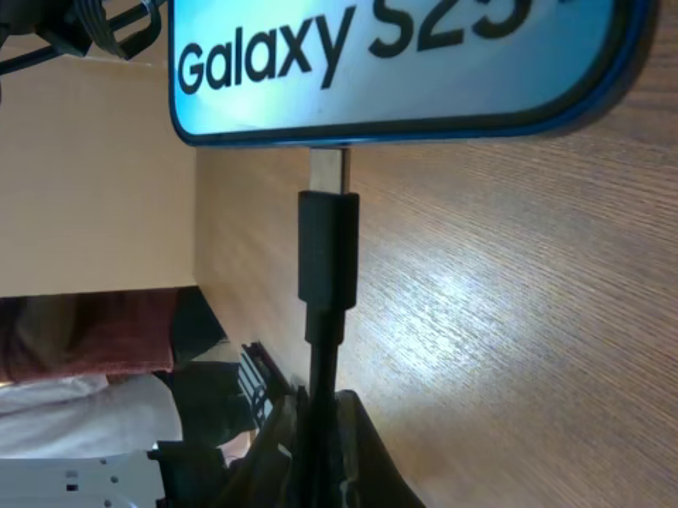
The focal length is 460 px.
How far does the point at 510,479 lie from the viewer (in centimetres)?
25.4

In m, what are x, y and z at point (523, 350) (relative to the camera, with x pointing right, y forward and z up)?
(0.095, 0.244, -0.050)

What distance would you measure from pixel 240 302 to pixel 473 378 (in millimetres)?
438

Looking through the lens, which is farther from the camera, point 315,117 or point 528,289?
point 528,289

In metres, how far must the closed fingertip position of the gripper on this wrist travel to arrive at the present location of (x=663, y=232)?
0.166

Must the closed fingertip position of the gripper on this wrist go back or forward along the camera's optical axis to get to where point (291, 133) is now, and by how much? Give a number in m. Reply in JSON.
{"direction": "back", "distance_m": 0.028}

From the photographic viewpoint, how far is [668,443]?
0.618ft

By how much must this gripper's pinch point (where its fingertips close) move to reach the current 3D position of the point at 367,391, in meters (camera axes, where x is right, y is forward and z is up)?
(0.030, 0.278, -0.076)

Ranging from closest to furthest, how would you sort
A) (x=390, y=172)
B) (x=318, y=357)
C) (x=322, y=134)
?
(x=322, y=134) → (x=318, y=357) → (x=390, y=172)

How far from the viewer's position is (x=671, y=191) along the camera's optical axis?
0.599ft

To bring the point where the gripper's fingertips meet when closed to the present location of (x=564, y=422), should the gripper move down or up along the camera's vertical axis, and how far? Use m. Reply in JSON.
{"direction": "down", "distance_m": 0.046}

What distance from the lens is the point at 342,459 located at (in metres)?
0.070

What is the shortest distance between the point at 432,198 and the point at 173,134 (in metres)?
0.649

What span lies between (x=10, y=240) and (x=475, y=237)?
2.613 feet

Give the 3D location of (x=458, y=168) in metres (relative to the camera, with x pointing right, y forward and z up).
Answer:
(0.070, 0.276, 0.050)

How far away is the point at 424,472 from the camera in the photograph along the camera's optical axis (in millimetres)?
316

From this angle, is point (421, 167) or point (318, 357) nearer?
point (318, 357)

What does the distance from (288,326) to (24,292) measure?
573mm

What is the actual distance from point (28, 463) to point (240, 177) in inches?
16.36

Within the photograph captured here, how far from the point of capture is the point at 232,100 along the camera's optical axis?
0.074 m

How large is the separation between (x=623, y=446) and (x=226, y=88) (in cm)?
21.8

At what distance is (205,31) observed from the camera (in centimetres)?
7.7

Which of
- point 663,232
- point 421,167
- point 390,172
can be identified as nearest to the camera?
point 663,232

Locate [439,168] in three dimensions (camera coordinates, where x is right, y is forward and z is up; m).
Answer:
(0.062, 0.288, 0.053)

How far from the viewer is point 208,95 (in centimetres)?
7.8

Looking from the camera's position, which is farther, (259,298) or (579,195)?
(259,298)

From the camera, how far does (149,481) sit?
33.6 cm
